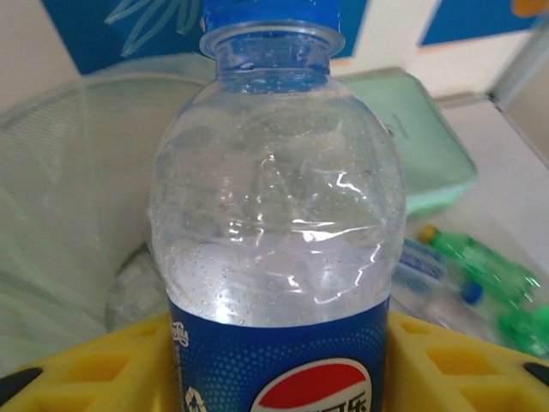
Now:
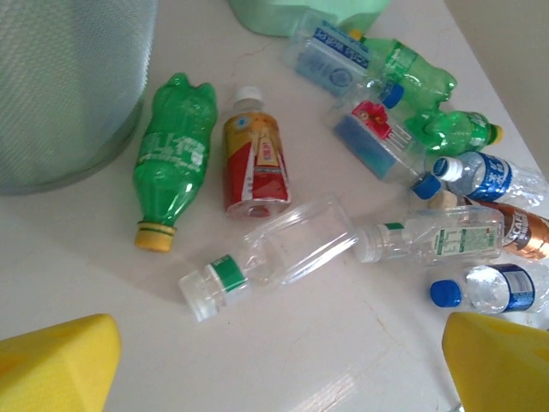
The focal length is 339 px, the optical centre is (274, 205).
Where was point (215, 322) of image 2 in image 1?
out of view
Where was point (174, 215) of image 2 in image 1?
out of view
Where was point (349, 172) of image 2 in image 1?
hidden
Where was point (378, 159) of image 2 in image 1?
hidden
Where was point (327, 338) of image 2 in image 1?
out of view
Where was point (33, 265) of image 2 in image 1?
out of view
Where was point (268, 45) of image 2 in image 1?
hidden
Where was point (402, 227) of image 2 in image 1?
out of view
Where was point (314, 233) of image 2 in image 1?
out of view
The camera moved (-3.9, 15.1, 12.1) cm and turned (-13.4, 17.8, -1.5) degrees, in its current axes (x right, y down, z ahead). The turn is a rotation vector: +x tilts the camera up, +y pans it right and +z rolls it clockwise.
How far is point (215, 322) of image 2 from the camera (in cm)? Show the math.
Match in image 1: out of view, so can't triangulate
Estimated depth ~ 30.5 cm
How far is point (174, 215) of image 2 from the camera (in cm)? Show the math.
Match in image 1: out of view, so can't triangulate
Estimated depth ~ 28.5 cm
